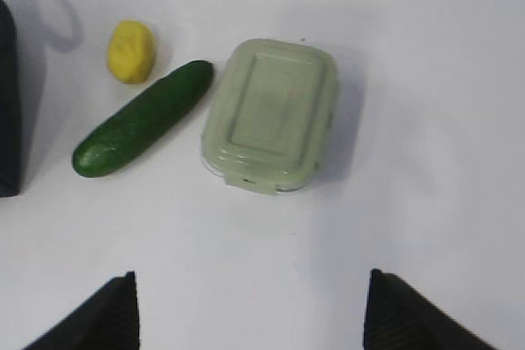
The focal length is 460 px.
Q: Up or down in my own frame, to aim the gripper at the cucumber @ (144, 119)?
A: down
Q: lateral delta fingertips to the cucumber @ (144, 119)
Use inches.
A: left: 3.7 inches
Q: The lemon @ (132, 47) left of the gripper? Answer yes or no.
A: yes
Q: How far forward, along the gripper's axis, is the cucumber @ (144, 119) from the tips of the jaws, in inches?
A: 13.2 inches
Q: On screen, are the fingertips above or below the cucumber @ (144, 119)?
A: below
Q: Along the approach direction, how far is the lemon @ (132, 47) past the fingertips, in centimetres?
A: 39.2 centimetres
